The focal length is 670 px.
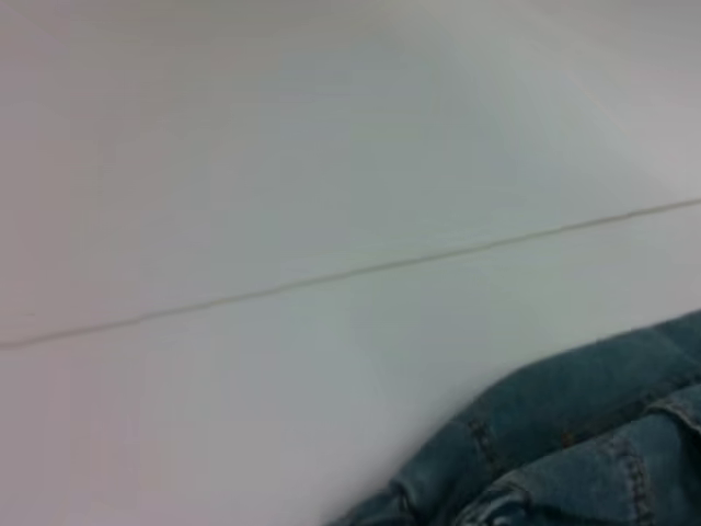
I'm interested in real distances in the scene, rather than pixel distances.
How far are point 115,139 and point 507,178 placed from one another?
1.005ft

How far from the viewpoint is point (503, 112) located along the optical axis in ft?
1.988

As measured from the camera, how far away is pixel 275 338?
1.204ft

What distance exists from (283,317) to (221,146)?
20.4 centimetres

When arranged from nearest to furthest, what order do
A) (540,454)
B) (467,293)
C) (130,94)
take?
(540,454), (467,293), (130,94)

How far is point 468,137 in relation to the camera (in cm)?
56.5

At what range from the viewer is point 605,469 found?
11.71 inches

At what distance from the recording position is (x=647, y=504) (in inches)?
11.44

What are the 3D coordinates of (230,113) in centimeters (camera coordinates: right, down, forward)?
(-9.6, -13.2, 57.5)

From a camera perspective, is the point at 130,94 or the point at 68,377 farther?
the point at 130,94

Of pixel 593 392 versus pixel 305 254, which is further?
pixel 305 254

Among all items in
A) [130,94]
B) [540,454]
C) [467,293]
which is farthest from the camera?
[130,94]

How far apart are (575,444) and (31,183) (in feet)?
1.276

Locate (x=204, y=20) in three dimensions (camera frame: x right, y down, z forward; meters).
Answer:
(-0.154, -0.274, 0.749)

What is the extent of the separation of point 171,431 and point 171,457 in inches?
0.58

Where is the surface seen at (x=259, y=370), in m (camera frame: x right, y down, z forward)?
(-0.044, 0.054, 0.348)

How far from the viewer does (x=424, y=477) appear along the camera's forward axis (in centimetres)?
30.0

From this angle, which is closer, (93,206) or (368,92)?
(93,206)

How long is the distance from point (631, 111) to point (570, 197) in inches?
7.19

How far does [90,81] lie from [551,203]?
0.415 meters

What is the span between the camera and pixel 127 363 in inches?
13.65

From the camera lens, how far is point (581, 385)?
1.126 ft

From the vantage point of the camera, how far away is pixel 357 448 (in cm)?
31.5
